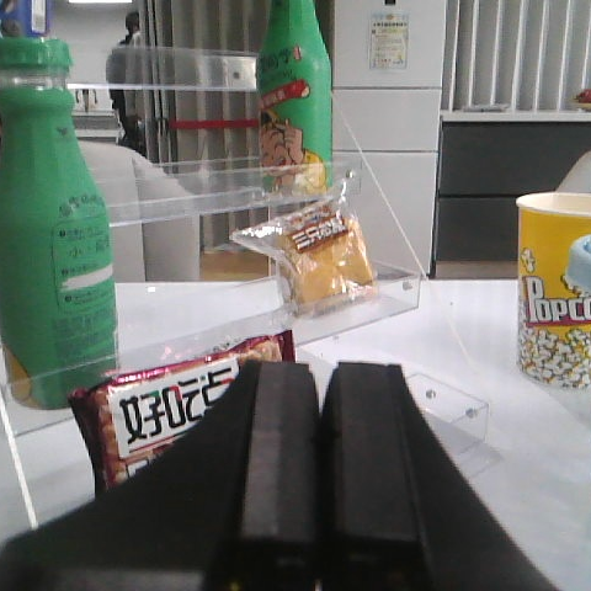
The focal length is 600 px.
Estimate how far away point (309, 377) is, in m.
0.111
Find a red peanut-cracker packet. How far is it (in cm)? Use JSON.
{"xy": [132, 415], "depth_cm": 32.9}
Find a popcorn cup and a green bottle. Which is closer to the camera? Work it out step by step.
Popcorn cup: at (557, 335), depth ~ 58.6 cm
Green bottle: at (47, 222), depth ~ 32.9 cm
Compare the depths: 32.9 < 58.6
Closer: green bottle
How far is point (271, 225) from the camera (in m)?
0.475
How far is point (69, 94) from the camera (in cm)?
33.9
